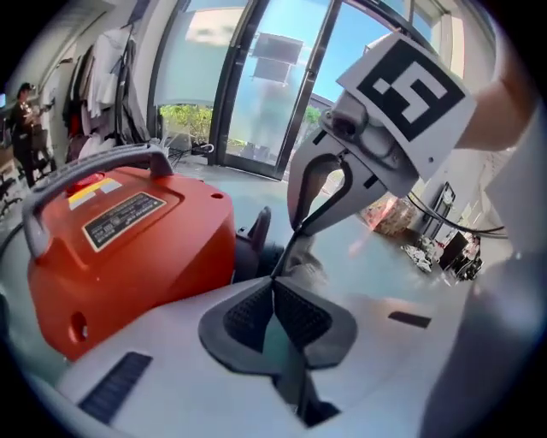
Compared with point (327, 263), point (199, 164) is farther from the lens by fifty-four centimetres.
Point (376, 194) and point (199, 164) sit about one hundred forty-seven centimetres from each other.
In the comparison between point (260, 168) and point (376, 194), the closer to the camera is point (376, 194).
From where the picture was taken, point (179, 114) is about one hundred three centimetres away.
